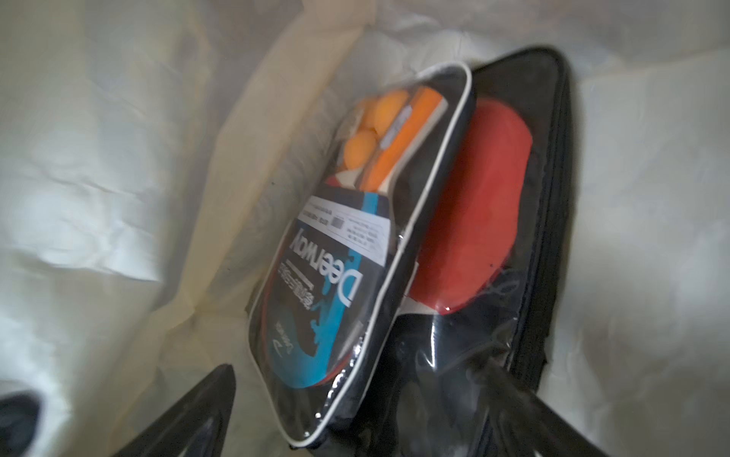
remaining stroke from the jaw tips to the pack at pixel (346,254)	9.2 cm
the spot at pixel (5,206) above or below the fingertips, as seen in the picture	above
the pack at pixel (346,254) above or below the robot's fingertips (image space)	above
